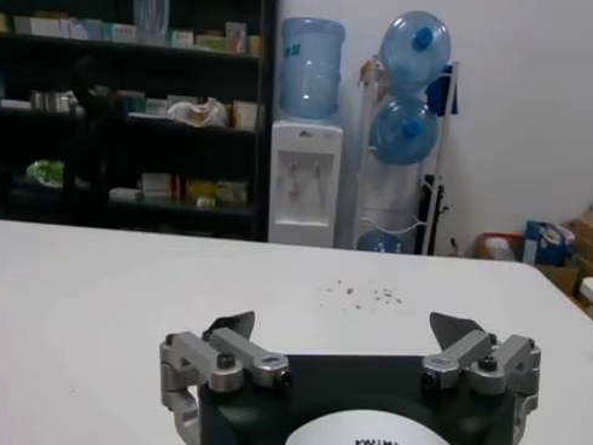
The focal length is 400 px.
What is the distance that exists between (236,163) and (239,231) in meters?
0.366

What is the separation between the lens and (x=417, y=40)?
4.575ft

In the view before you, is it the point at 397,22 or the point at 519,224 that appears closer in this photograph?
the point at 397,22

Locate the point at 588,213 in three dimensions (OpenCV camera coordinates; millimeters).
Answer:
(1562, -48, 1992)

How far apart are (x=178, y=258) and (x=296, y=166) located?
3.720 feet

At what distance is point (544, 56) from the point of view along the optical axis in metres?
1.822

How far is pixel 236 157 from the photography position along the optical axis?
202.0 centimetres

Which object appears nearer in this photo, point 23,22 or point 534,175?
point 23,22

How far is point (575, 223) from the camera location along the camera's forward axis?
77.30 inches

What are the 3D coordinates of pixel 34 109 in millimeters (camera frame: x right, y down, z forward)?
(-1152, -497, 1819)

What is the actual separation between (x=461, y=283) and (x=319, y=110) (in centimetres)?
126.9

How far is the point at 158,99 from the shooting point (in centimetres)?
187.7

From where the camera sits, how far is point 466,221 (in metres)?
2.121

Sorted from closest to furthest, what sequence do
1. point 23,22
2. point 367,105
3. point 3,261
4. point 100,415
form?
1. point 100,415
2. point 3,261
3. point 367,105
4. point 23,22

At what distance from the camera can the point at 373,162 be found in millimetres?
2016

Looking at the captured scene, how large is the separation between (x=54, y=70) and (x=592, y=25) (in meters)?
2.585

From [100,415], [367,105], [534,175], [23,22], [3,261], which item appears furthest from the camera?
[534,175]

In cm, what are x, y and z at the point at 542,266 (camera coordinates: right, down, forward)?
(119.4, 21.4, 182.4)

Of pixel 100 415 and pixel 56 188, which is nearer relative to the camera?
pixel 100 415

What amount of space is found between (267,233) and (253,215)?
0.108 metres

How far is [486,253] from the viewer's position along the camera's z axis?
1975mm

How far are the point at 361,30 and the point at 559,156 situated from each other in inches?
47.82

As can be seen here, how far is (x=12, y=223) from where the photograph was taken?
28.83 inches
